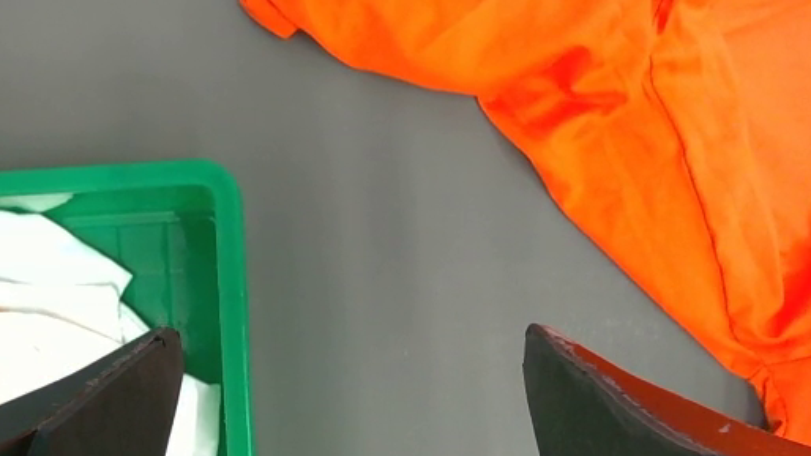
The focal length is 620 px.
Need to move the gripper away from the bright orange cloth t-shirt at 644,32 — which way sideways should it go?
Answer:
left
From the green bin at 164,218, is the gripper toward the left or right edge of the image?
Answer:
right
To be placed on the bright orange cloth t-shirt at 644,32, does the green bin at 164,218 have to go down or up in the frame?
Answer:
up
